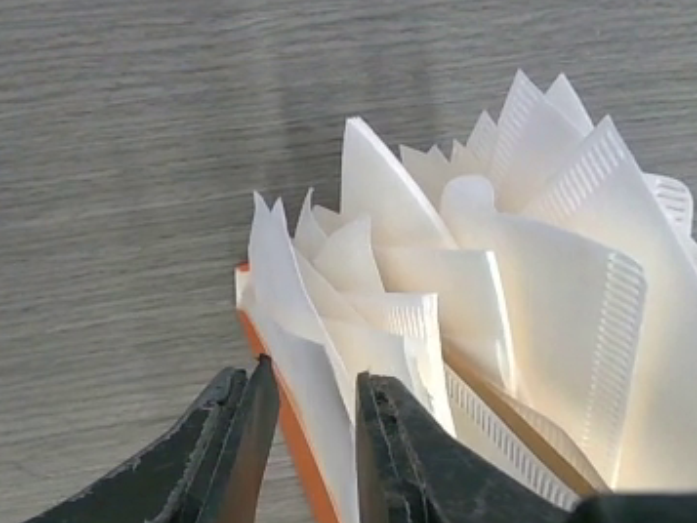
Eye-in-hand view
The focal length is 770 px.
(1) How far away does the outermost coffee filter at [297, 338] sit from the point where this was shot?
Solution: Around 0.17 meters.
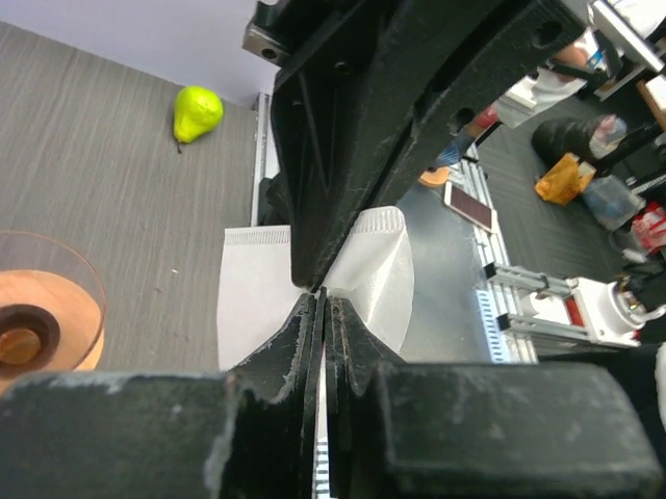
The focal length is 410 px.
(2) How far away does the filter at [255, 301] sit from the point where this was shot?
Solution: Around 0.17 meters.
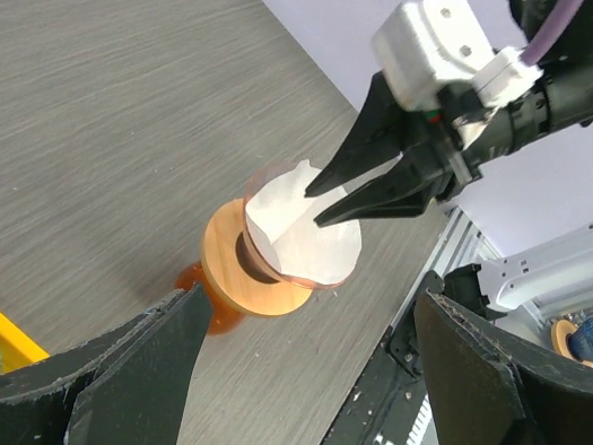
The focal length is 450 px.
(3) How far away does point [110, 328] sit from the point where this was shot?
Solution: Around 0.45 meters.
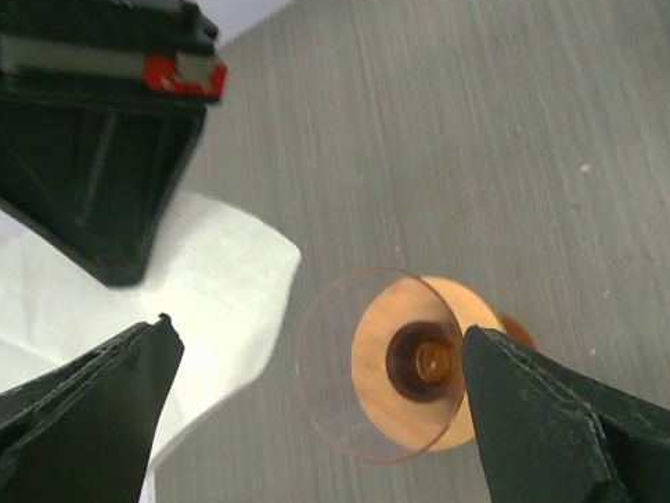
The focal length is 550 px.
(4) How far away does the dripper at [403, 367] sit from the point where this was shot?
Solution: Around 0.39 meters.
